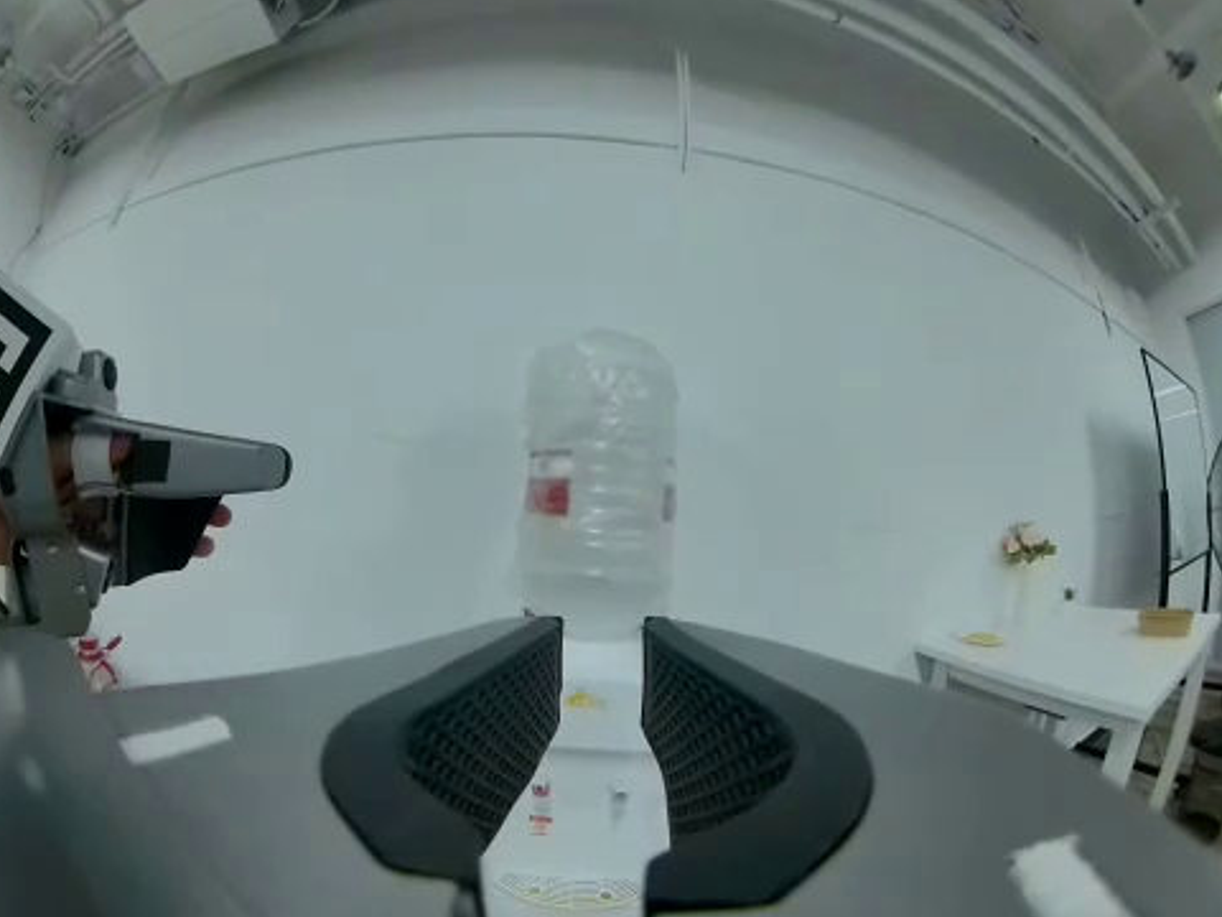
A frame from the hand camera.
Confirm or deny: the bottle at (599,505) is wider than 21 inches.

no

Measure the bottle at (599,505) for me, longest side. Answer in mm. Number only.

476

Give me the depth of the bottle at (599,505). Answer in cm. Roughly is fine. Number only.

54

